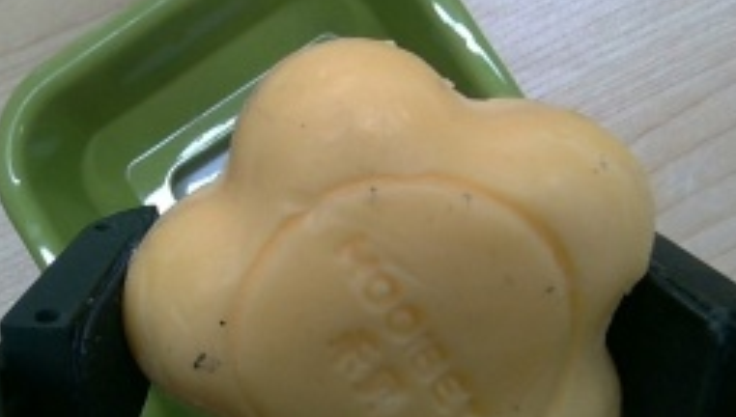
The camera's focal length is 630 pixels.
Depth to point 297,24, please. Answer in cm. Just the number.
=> 13.9
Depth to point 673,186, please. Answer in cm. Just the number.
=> 15.3
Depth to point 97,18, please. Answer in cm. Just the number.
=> 15.4
